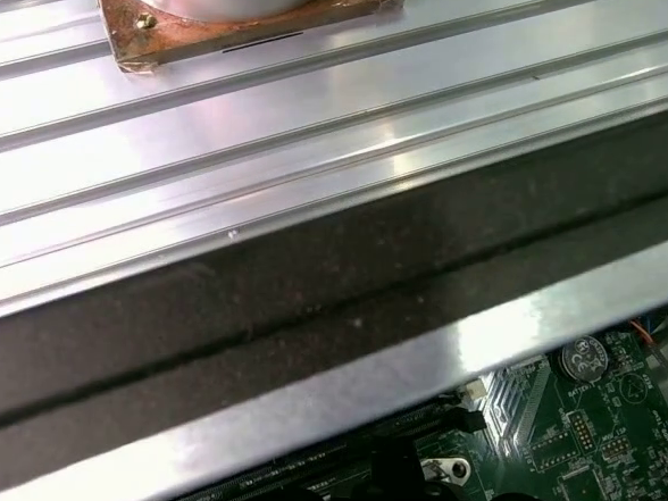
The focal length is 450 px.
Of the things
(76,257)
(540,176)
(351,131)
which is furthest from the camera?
(351,131)

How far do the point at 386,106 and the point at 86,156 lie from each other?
152 millimetres

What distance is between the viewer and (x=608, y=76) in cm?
24.9

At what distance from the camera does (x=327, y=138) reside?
0.231 meters

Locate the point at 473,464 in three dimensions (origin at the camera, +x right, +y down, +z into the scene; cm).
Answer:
(5.6, 8.6, 17.8)

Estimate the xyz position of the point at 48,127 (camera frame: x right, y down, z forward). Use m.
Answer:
(-0.140, -0.060, 0.219)

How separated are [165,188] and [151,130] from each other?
3.1 cm

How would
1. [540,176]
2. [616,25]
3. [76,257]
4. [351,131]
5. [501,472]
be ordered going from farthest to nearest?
1. [616,25]
2. [351,131]
3. [76,257]
4. [501,472]
5. [540,176]

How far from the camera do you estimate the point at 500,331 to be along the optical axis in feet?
0.136

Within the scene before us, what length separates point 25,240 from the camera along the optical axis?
0.208 meters

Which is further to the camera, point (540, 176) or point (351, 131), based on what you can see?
point (351, 131)

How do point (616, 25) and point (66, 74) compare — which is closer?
point (66, 74)

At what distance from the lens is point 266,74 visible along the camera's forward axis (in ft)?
0.773

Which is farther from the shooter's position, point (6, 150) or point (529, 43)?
point (529, 43)

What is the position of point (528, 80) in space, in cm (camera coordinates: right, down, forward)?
(10.8, -9.4, 24.5)

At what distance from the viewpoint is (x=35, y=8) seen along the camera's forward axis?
0.235 meters

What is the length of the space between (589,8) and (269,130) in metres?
0.200

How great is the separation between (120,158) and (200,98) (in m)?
0.050

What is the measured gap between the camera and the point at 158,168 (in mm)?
220

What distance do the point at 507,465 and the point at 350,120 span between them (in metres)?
0.174

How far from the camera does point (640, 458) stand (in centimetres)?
18.3

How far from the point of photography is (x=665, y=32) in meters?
0.256

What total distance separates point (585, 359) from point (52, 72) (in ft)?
0.936
